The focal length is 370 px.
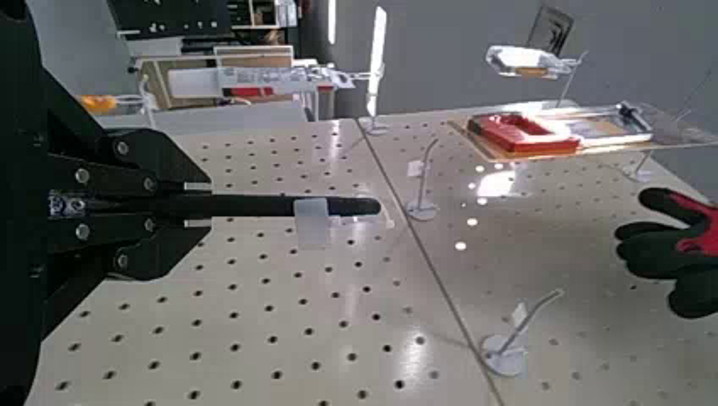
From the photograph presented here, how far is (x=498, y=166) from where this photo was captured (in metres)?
0.492

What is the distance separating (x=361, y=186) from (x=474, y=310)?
191 millimetres

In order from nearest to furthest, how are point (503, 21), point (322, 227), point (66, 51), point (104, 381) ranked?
point (322, 227) < point (104, 381) < point (503, 21) < point (66, 51)

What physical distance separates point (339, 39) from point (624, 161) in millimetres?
4843

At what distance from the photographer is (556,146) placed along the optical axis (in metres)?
0.358

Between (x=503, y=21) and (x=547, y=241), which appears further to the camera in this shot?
(x=503, y=21)

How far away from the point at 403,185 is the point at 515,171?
0.524 feet

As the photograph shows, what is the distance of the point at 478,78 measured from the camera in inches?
91.74

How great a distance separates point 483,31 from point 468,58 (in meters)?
0.208

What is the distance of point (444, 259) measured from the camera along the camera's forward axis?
36.5 cm

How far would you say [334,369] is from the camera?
277 mm

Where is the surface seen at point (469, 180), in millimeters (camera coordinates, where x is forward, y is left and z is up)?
(464, -138, 32)

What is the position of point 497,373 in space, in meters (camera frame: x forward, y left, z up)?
(0.283, -0.106, -0.131)

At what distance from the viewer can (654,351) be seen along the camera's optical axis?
307 mm

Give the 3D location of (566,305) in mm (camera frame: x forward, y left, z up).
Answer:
(335, -189, -92)

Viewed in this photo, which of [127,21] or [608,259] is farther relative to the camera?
[127,21]

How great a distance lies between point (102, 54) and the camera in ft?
11.482

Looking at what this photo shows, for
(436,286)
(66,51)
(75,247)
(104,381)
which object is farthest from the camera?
(66,51)

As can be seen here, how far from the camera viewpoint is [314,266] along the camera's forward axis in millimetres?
347

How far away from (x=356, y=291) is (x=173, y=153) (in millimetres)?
236

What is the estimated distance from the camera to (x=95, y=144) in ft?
0.319

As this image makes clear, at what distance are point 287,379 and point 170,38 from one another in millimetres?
4928

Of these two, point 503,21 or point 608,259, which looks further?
point 503,21
